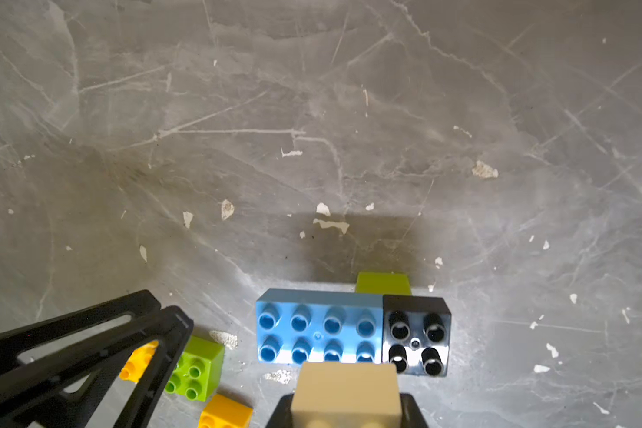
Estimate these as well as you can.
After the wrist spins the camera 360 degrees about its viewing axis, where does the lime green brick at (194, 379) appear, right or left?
Left.
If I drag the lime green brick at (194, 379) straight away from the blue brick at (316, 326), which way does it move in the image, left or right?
Left.
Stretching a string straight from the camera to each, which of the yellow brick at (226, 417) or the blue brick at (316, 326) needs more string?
The yellow brick.
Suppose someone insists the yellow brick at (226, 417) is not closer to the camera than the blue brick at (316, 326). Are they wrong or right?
Right.
